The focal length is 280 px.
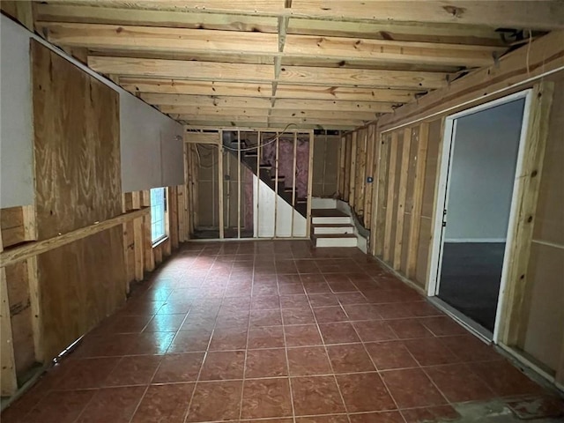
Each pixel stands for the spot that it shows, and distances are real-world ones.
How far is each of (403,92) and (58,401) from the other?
4206mm

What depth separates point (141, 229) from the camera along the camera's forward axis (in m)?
3.62

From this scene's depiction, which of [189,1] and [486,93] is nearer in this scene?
[189,1]

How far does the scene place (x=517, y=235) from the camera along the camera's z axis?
2.12 metres

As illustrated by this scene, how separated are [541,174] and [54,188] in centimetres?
351

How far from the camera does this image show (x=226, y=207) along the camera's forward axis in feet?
22.9

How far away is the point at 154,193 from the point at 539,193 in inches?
182

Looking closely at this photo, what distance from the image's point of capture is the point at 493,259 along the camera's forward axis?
4.70 metres

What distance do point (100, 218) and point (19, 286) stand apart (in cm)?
93

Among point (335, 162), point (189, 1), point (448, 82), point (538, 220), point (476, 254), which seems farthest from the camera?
point (335, 162)

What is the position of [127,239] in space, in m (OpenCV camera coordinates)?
(-1.78, 0.32, 3.20)

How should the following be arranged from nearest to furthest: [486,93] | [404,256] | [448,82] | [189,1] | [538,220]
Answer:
[189,1] < [538,220] < [486,93] < [448,82] < [404,256]

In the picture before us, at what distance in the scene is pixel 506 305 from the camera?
222 centimetres

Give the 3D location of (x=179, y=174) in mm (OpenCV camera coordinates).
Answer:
(-1902, -694, 5152)

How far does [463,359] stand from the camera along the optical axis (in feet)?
7.07

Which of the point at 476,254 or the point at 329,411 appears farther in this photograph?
the point at 476,254

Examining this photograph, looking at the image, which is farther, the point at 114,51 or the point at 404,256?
the point at 404,256

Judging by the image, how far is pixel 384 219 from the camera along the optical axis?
4605mm

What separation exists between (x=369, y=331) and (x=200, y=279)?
7.43 feet

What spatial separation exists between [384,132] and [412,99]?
36.3 inches

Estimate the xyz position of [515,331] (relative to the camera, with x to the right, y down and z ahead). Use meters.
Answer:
(1.85, 0.95, 2.19)

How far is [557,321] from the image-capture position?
1893mm

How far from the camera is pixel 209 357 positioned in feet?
7.04
